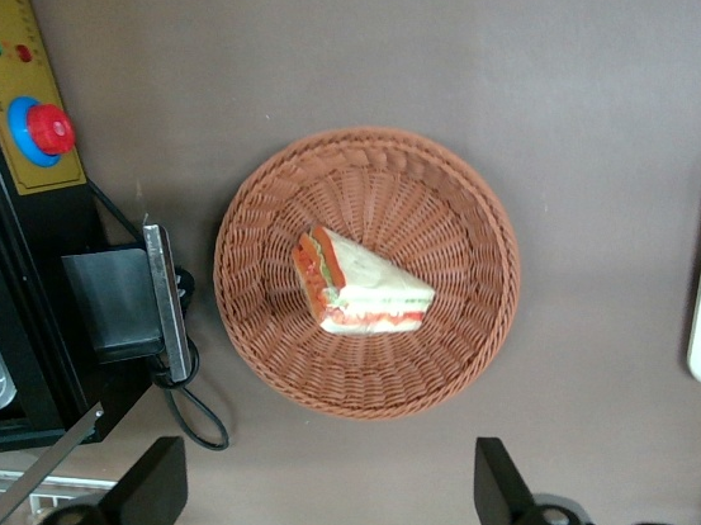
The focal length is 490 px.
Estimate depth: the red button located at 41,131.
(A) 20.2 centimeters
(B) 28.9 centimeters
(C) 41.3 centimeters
C
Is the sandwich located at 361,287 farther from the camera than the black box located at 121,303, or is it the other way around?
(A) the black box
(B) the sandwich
A
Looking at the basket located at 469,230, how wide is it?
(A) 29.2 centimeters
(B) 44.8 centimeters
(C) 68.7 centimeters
A
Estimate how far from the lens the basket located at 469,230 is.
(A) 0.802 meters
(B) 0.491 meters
B
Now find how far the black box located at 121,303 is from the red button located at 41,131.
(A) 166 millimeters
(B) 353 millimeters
A
